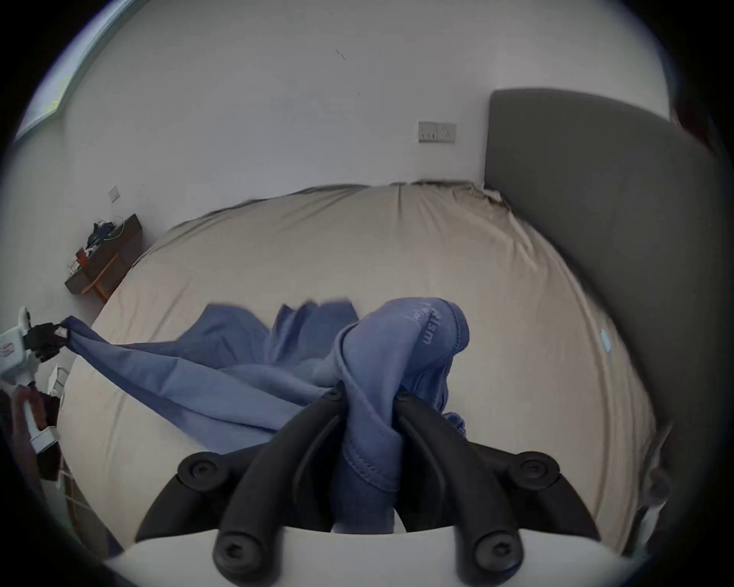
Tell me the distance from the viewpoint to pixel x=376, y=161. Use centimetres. approximately 89.5 centimetres
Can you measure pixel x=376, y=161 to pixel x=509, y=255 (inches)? approximately 28.9 inches
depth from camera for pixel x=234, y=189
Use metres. approximately 0.939 metres
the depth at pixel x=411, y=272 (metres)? approximately 0.477 metres
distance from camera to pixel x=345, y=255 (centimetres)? approximately 54.8 centimetres
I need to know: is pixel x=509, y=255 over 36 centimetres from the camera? yes
